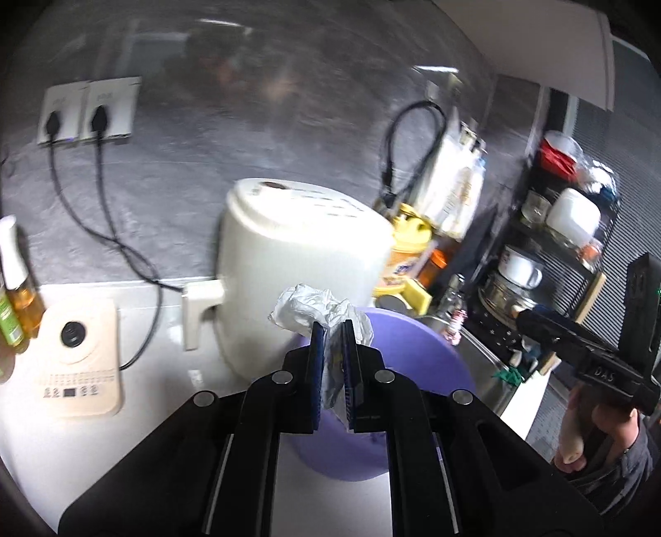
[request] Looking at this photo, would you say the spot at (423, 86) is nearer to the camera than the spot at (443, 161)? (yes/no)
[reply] yes
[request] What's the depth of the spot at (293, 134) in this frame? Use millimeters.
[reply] 385 mm
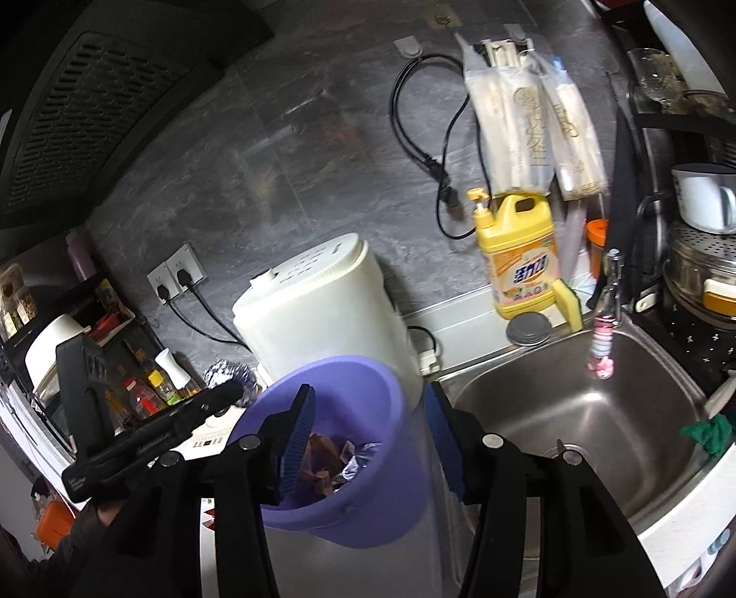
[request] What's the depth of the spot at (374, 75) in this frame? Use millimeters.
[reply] 353 mm
